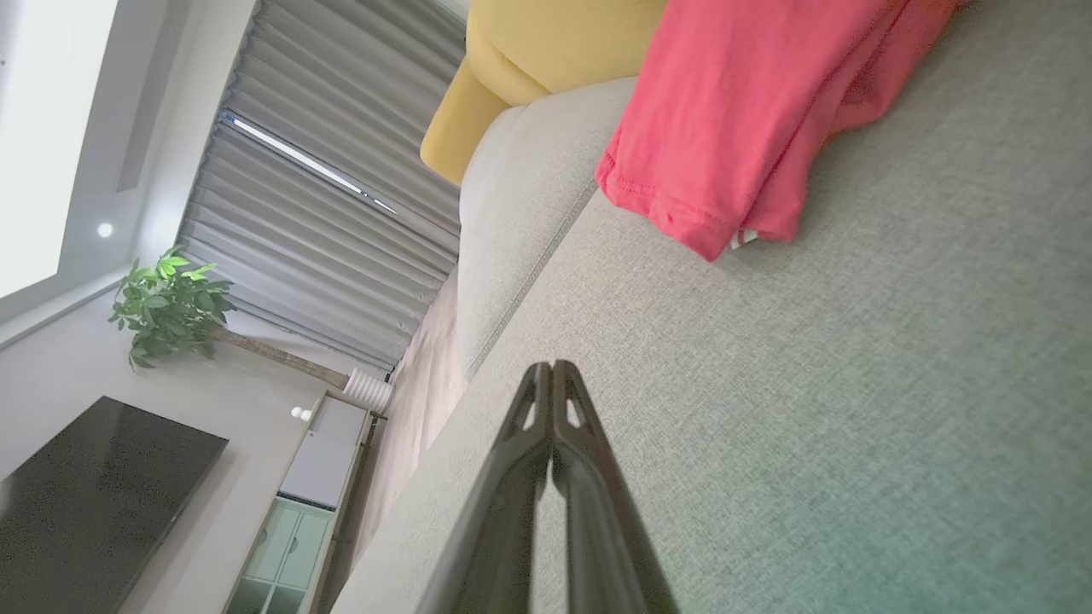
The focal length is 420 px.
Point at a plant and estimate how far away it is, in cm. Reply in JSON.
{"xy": [172, 305], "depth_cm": 283.2}
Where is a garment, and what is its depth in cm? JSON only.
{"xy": [771, 73], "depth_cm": 16.4}
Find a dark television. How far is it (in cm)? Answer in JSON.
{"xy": [96, 495], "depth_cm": 191.1}
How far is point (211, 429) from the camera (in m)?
2.652
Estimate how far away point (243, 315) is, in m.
3.712
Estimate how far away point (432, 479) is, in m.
0.409
